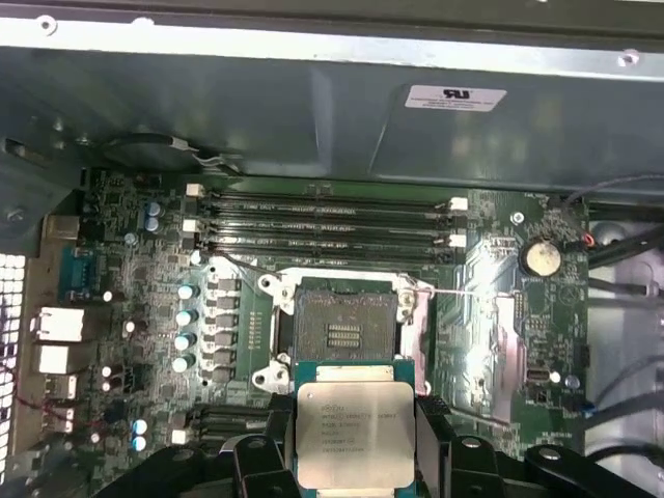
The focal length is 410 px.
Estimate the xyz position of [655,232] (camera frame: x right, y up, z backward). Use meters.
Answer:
(0.200, 0.013, -0.250)

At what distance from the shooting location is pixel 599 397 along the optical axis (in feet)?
0.825

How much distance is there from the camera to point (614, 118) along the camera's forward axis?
13.8cm

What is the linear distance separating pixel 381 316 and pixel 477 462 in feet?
0.462

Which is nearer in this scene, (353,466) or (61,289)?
(353,466)

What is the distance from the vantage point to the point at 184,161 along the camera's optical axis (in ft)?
0.745

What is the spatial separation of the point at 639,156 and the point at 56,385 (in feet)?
1.022

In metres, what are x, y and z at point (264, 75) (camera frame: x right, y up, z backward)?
(-0.021, 0.056, -0.127)

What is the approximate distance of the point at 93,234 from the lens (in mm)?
242

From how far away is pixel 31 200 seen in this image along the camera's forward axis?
0.591 ft

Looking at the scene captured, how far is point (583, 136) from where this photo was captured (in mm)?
158

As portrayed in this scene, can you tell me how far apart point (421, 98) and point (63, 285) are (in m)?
0.218

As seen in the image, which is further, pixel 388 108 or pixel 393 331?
pixel 393 331

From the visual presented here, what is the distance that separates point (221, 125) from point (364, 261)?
0.366ft

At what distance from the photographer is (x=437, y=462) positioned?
0.363 feet

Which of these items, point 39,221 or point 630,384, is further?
point 630,384

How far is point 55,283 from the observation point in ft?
0.744
